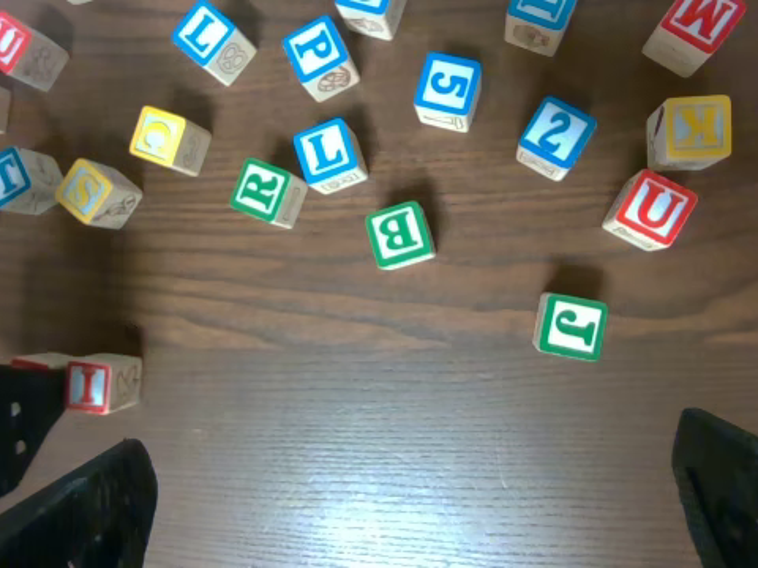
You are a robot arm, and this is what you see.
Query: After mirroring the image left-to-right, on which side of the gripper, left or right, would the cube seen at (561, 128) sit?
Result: left
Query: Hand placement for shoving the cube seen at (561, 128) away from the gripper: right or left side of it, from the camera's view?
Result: left
